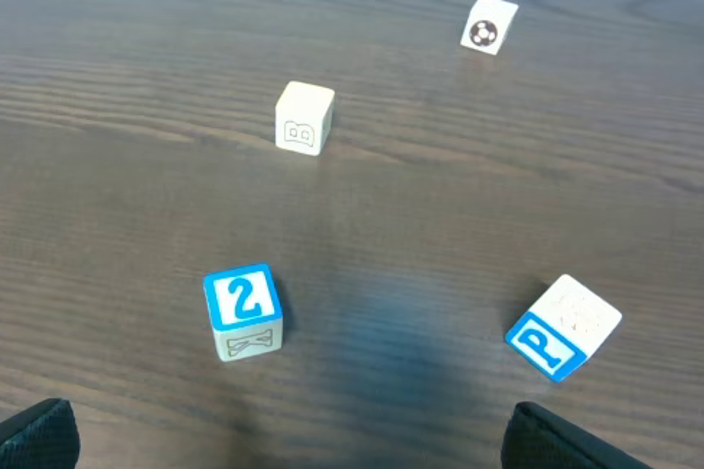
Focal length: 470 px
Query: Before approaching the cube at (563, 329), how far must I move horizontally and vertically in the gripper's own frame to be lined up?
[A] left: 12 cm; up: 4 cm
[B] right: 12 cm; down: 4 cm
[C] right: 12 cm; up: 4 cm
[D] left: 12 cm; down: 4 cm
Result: B
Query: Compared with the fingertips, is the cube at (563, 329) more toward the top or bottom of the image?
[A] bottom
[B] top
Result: B
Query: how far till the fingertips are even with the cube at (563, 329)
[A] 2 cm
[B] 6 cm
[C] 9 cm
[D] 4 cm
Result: C
